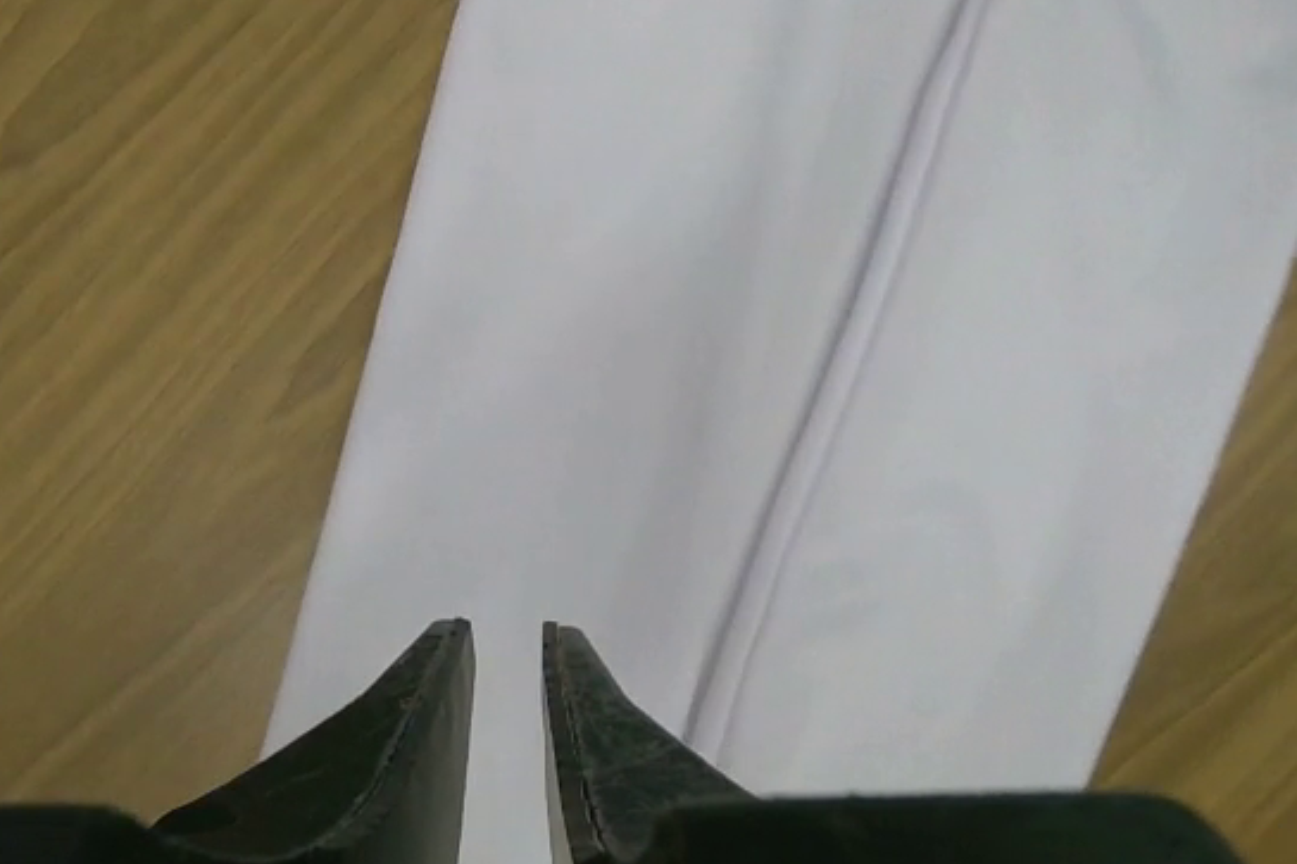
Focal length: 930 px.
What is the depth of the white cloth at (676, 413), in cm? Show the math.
True size ~ 22.7 cm
Opposite edges: (376, 335), (1180, 545)
Size in the image = sqrt((1180 - 376)**2 + (545 - 335)**2) = 831 px
Depth = focal length * true size / size in the image = 930 * 22.7 / 831 = 25.4 cm
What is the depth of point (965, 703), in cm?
25.7
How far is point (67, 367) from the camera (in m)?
0.239
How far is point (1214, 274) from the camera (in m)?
0.249
